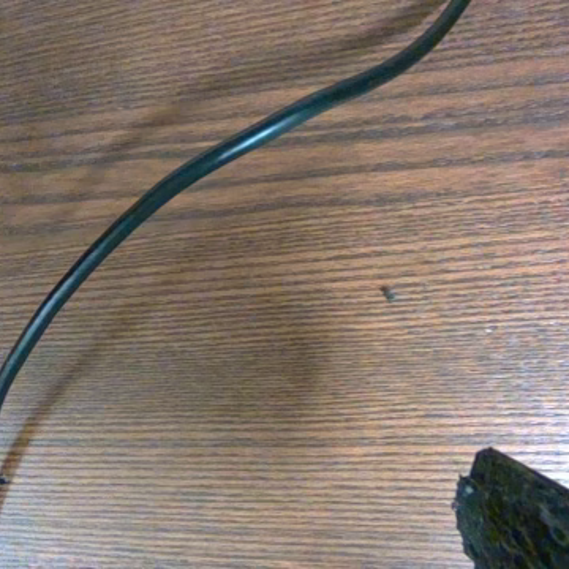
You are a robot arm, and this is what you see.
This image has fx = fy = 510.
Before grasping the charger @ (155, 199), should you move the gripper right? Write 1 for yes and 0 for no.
0
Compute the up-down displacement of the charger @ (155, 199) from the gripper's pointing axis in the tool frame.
up by 30 mm
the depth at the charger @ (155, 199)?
154 mm
